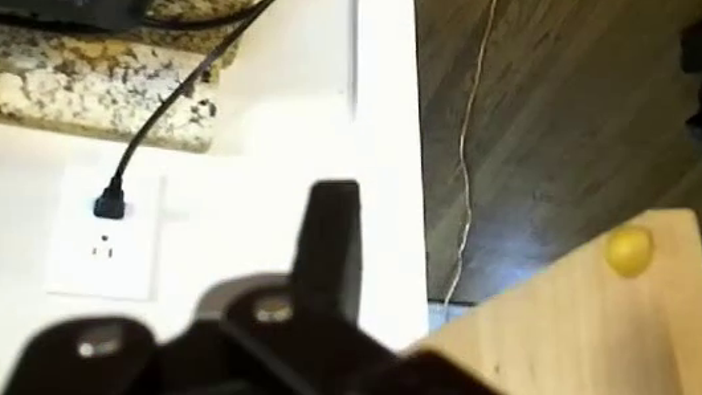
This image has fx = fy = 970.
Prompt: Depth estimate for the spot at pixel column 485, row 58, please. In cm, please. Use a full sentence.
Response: The spot at pixel column 485, row 58 appears at a camera distance of 248.3 cm.

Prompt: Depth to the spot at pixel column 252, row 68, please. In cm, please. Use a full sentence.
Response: The distance from the camera to the spot at pixel column 252, row 68 is 99.1 cm.

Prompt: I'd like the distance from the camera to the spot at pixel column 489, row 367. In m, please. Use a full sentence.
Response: The z-distance from the camera to the spot at pixel column 489, row 367 is 0.228 m.

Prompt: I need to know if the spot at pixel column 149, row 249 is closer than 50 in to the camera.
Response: Yes.

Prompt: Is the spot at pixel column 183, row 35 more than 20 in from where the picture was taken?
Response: Yes.

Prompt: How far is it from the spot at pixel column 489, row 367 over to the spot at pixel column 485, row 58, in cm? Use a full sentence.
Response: The real-world distance between the spot at pixel column 489, row 367 and the spot at pixel column 485, row 58 is approximately 231.1 cm.

